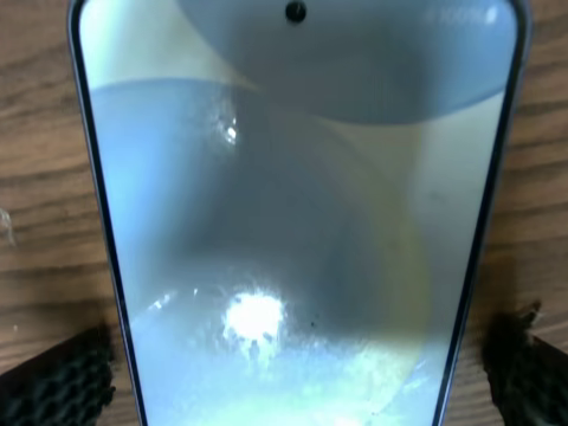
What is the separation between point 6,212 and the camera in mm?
84

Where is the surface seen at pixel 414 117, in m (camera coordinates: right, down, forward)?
(0.023, -0.017, 0.068)

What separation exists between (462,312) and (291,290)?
39 mm

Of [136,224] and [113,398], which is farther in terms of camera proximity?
[113,398]

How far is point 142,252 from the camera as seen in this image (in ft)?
0.26

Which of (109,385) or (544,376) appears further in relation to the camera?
(109,385)

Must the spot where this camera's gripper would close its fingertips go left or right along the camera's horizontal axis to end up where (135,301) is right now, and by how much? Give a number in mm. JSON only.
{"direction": "left", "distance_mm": 33}

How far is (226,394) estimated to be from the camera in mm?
95

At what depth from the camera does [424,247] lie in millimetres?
79

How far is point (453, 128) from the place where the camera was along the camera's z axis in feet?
0.23

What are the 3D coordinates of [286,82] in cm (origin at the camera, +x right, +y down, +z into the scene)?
(0.1, -2.3, 6.7)

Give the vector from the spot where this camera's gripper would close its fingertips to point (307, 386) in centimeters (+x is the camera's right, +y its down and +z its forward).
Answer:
(0.6, 0.8, -0.2)

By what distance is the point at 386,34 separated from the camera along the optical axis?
0.206ft

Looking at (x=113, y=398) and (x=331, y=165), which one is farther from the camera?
(x=113, y=398)

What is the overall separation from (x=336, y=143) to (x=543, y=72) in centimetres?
4.2

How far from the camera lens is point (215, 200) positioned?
0.07 m

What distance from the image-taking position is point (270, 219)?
77mm

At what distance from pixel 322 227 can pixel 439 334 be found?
3.9cm

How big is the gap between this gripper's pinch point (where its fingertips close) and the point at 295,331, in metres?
0.01

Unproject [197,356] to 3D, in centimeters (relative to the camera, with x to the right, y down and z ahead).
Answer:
(-2.0, 3.4, 9.1)

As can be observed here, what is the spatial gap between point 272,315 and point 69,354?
0.04 metres

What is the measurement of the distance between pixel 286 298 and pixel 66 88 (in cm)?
6.1

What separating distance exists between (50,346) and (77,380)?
0.075ft

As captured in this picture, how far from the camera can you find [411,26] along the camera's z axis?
0.06 metres
